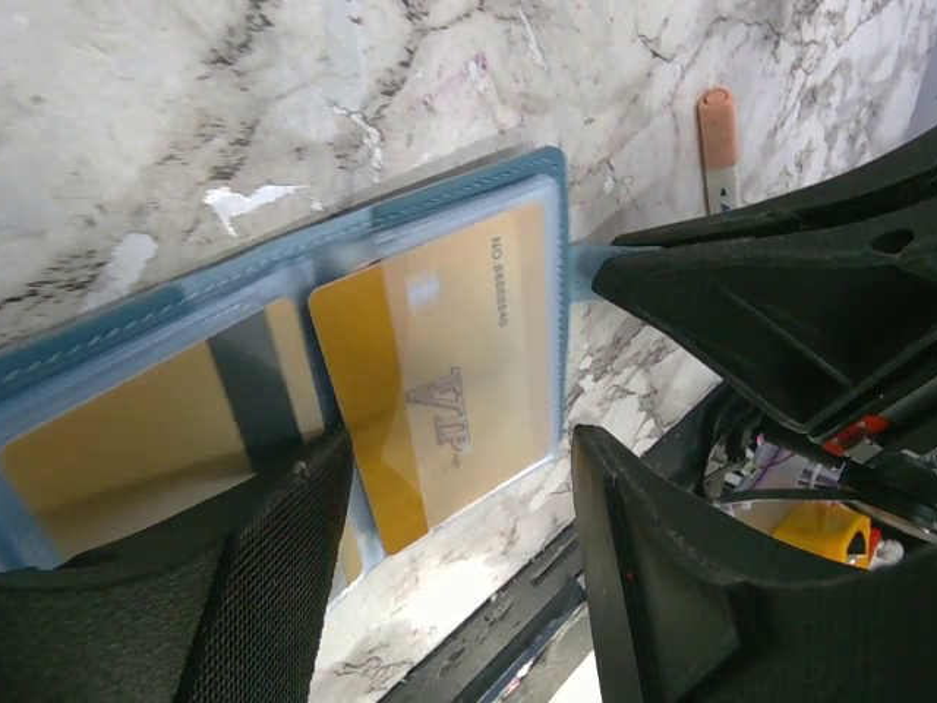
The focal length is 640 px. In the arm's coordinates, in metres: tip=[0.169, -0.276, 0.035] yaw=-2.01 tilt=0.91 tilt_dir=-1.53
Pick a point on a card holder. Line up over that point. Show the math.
Card holder: at (73, 438)
Going straight down, the gripper lands at: (412, 412)
Gap right in the image ≈ -0.069 m
Gap up in the image ≈ 0.027 m, ignoring height (the point only appears below the landing spot because of the viewpoint)
Image right, in the arm's axes = (cos(yaw), sin(yaw)) = (cos(-2.01), sin(-2.01)) = (-0.425, -0.905)
Image up, in the arm's axes = (-sin(yaw), cos(yaw)) = (0.905, -0.425)
Move = gap right * image right + gap up * image up = -0.069 * (-0.425, -0.905) + 0.027 * (0.905, -0.425) = (0.054, 0.051) m
Target = tip + move = (0.169, -0.276) + (0.054, 0.051) = (0.223, -0.225) m
Distance to move = sqrt(0.054^2 + 0.051^2) = 0.074 m
Lined up before the move (within 0.02 m)? 0.074 >= 0.02, so no
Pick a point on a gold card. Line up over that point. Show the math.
Gold card: at (432, 322)
Going straight down, the gripper lands at: (412, 412)
Gap right in the image ≈ 0.007 m
Gap up in the image ≈ 0.022 m
Image right, in the arm's axes = (cos(yaw), sin(yaw)) = (cos(-2.01), sin(-2.01)) = (-0.425, -0.905)
Image up, in the arm's axes = (-sin(yaw), cos(yaw)) = (0.905, -0.425)
Move = gap right * image right + gap up * image up = 0.007 * (-0.425, -0.905) + 0.022 * (0.905, -0.425) = (0.017, -0.016) m
Target = tip + move = (0.169, -0.276) + (0.017, -0.016) = (0.186, -0.292) m
Distance to move = sqrt(0.017^2 + (-0.016)^2) = 0.023 m
Lined up before the move (within 0.02 m)? 0.023 >= 0.02, so no
